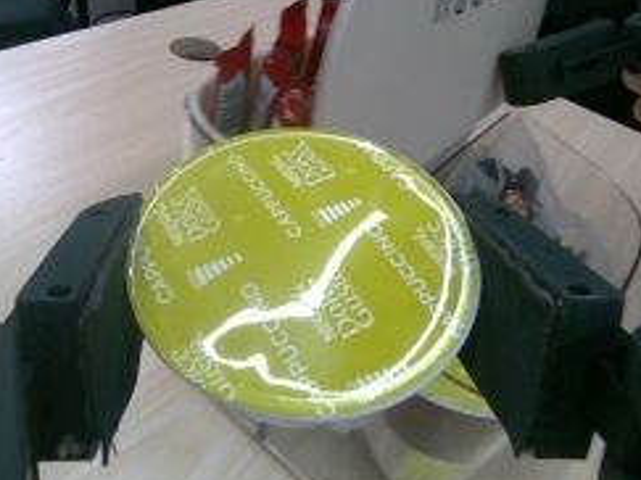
For my lab report, what is the width of the yellow-green Dolce Gusto cappuccino capsule, in cm? Return JSON.
=> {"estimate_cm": 4.8}
Can you tell how far the yellow-green Dolce Gusto cappuccino capsule is from the camera, in cm? Return JSON.
=> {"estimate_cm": 8.0}
